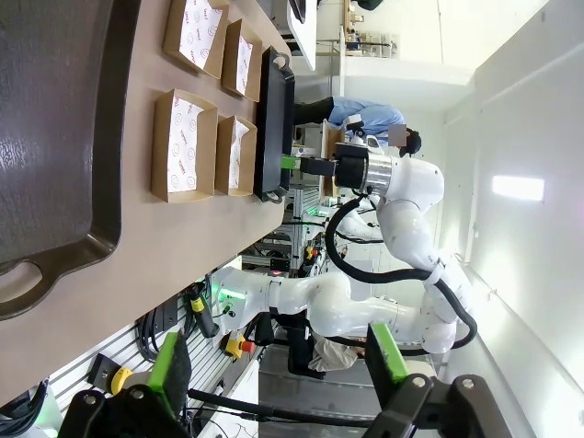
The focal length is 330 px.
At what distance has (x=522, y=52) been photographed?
2274 mm

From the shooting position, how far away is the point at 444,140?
4.51m

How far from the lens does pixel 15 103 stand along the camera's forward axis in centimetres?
18.7

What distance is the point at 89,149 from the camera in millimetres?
285

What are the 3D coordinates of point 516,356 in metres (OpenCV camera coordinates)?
(1.992, 1.199, 2.301)

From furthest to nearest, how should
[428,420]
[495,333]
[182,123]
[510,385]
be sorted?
[495,333] → [510,385] → [182,123] → [428,420]

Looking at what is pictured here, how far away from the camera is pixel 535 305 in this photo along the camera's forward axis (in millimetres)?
2169

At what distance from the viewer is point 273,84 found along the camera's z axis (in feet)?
2.72

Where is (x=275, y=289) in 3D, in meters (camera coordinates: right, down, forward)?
(-0.050, 0.212, 0.989)

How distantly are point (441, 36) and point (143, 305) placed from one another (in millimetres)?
4660

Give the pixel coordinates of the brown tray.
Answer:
[53, 127]

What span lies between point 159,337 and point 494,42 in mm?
4578

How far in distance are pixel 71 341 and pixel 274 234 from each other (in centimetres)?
233.8

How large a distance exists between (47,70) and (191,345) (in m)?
0.78

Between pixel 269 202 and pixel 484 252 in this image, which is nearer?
pixel 269 202

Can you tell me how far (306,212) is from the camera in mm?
2698

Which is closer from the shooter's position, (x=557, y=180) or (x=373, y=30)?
(x=557, y=180)

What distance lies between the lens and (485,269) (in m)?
3.25
